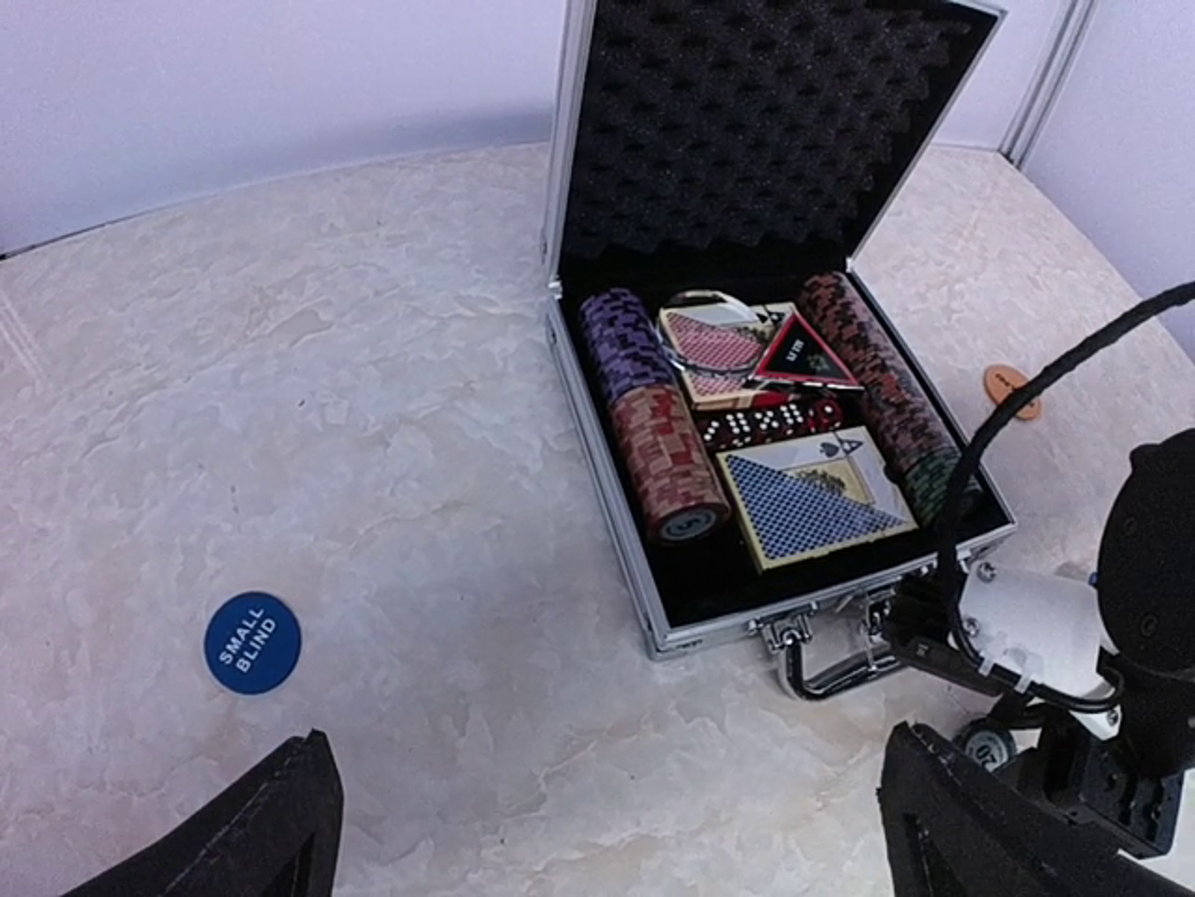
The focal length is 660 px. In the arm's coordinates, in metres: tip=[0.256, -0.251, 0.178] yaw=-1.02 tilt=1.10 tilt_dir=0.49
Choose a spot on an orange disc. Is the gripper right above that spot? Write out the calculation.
Orange disc: pixel (998, 374)
Spot straight below the gripper: (558, 835)
Error right in the picture ≈ 0.305 m
Error up in the picture ≈ 0.267 m
Picture right, in the arm's axes = (cos(yaw), sin(yaw)) = (cos(-1.02), sin(-1.02)) = (0.523, -0.852)
Picture up, in the arm's axes = (-sin(yaw), cos(yaw)) = (0.852, 0.523)
Move = error right × picture right + error up × picture up = 0.305 × (0.523, -0.852) + 0.267 × (0.852, 0.523) = (0.387, -0.120) m
New position = tip + move = (0.256, -0.251) + (0.387, -0.120) = (0.643, -0.371) m
Length of the move = √(0.387² + (-0.120)²) = 0.405 m
Lined up (within 0.02 m)? 0.405 ≥ 0.02, so no
